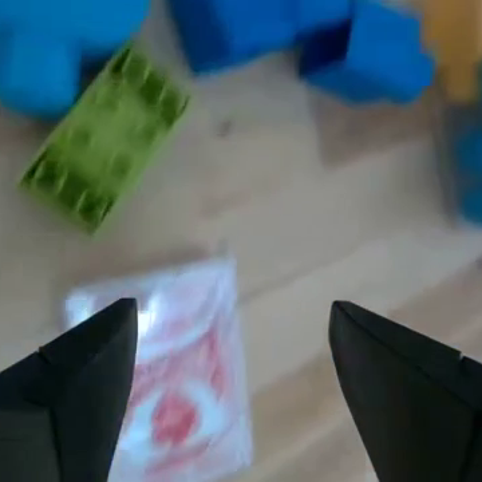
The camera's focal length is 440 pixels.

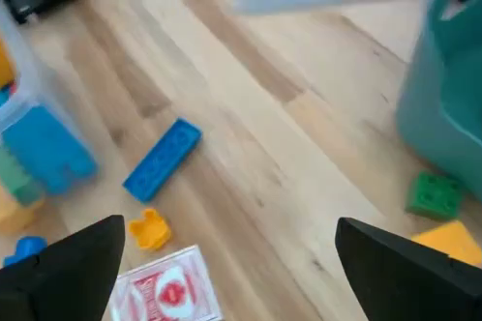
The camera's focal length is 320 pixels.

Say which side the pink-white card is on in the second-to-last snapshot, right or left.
left
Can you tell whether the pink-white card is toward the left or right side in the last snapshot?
left
